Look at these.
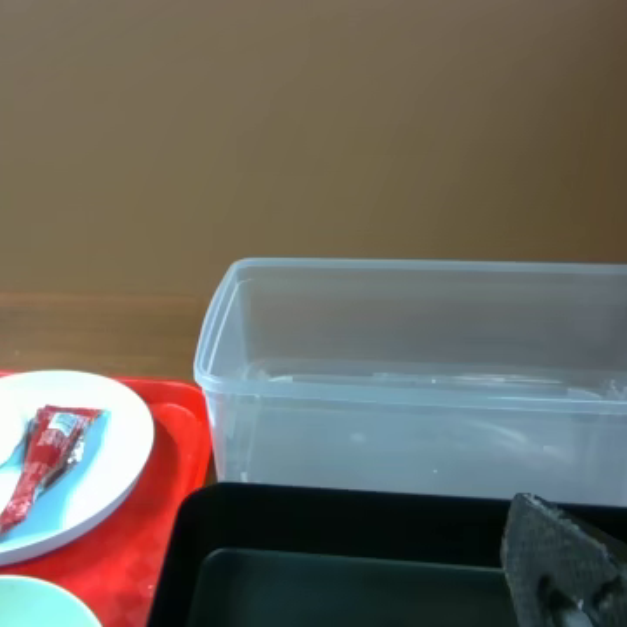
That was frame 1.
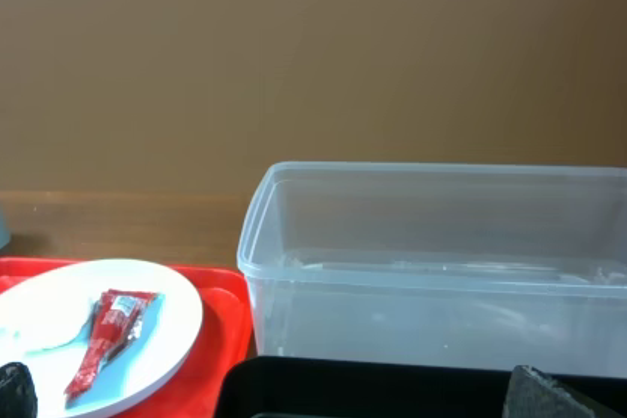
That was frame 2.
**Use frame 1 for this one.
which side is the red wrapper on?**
left

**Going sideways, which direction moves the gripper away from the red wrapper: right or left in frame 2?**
right

